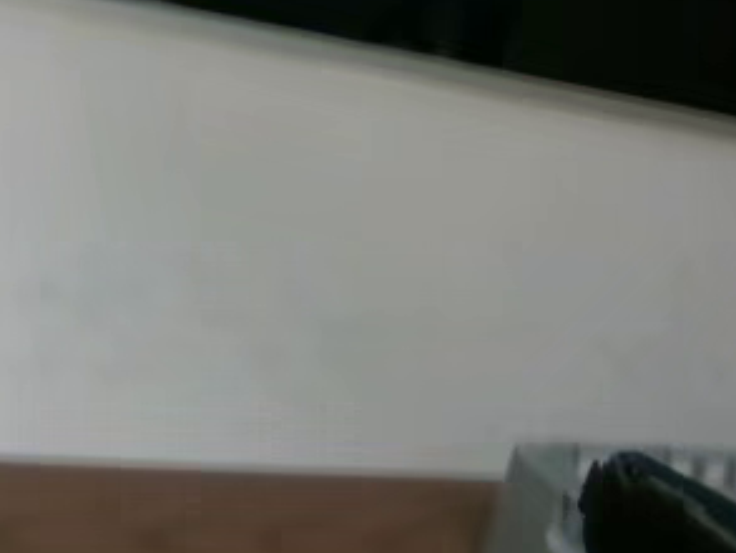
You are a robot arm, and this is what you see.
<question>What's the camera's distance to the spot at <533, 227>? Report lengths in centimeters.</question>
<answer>78.5 centimeters</answer>
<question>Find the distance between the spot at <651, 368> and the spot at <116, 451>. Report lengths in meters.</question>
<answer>0.539 meters</answer>
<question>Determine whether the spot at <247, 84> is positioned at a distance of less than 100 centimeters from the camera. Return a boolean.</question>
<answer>True</answer>
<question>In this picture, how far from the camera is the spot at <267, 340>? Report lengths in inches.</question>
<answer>27.7 inches</answer>
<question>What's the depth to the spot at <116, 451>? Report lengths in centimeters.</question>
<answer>67.5 centimeters</answer>
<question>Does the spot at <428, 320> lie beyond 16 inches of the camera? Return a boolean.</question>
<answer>True</answer>
